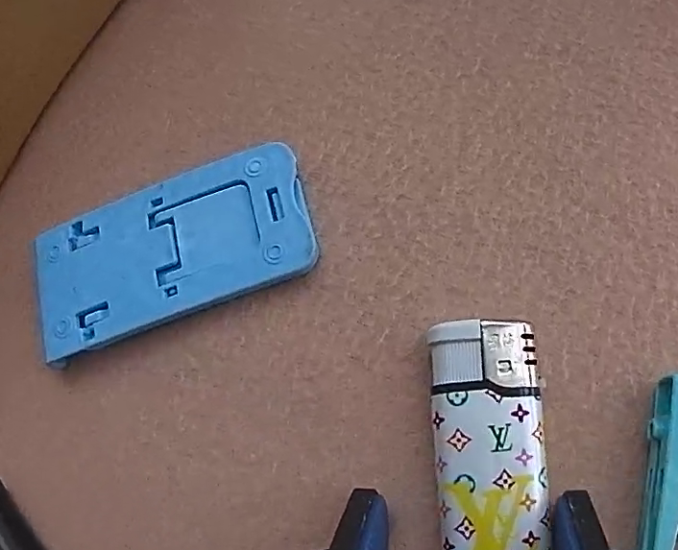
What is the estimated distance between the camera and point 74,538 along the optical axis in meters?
0.133

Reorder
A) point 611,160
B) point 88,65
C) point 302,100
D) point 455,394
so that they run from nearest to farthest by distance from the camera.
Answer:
point 455,394 < point 611,160 < point 302,100 < point 88,65

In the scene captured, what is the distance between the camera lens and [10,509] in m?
0.131

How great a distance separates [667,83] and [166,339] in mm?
152

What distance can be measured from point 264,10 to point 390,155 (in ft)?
0.230

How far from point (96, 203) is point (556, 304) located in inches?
5.03

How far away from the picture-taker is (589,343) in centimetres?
12.6

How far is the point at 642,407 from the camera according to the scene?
119 mm

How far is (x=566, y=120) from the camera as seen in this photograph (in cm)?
14.5

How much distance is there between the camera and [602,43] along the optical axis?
0.151 meters

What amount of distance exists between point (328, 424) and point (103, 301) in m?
0.065

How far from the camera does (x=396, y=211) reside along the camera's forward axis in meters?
0.144

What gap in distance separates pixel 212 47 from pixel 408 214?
0.280 ft

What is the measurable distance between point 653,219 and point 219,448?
0.119m

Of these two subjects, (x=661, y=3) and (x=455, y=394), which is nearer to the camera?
(x=455, y=394)

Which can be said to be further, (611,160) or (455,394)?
(611,160)

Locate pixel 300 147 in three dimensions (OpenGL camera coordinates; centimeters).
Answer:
(-1.1, 3.3, -15.4)

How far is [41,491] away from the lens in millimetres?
139

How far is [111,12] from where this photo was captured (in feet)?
0.615

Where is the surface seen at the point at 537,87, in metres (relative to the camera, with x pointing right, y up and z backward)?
(0.051, 0.052, -0.149)

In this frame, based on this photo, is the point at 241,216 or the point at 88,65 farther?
the point at 88,65

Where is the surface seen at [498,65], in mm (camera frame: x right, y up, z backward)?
(41, 59, -153)

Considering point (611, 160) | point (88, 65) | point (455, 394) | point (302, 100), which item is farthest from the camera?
point (88, 65)
